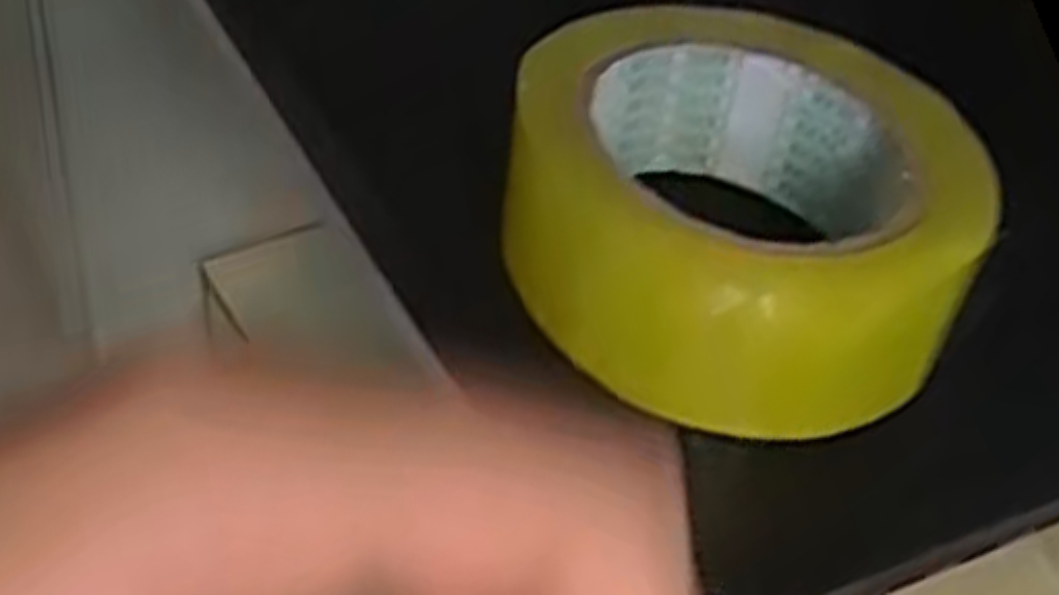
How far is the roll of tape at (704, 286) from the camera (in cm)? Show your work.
Endpoints: (502, 217), (1002, 217)
Physical size ≈ 12.1 cm
Apparent size = 1002 - 502 = 500 px
Focal length ≈ 1340 px
Depth = focal length * physical size / apparent size = 1340 * 12.1 / 500 = 32.4 cm
